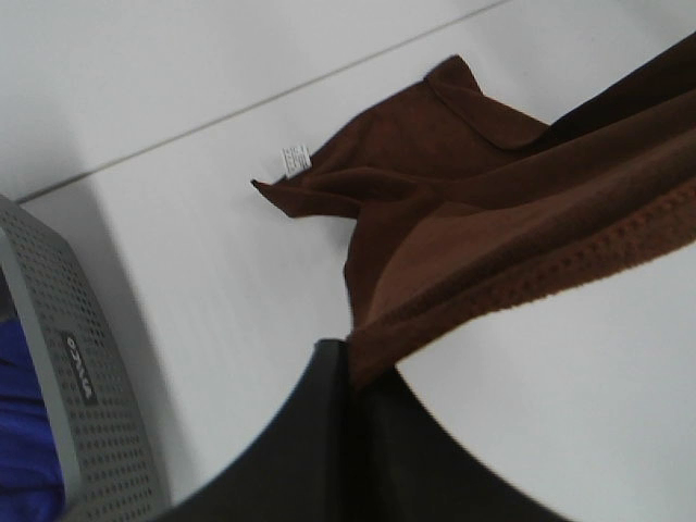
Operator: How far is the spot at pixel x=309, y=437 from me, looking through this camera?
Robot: About 7.8 cm.
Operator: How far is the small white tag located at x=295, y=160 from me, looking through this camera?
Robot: About 53.6 cm.
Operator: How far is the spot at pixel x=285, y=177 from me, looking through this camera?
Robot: About 53.1 cm.
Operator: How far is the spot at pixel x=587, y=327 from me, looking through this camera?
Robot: About 48.0 cm.
